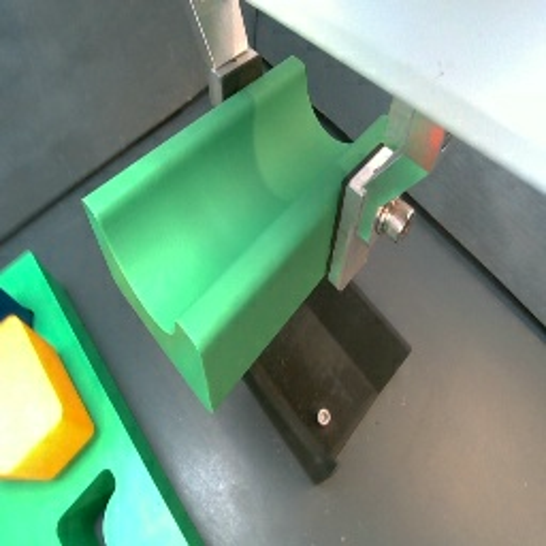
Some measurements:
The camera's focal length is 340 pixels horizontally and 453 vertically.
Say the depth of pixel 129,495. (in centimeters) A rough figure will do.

It's roughly 21 cm from the lens.

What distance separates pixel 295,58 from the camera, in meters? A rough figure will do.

I'd say 0.16 m.

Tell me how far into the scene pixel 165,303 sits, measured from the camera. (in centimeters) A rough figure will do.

I'd say 12 cm.

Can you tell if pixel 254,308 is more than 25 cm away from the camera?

No.

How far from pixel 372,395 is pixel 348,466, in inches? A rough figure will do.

Approximately 2 in.

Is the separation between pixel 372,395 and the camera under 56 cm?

Yes.

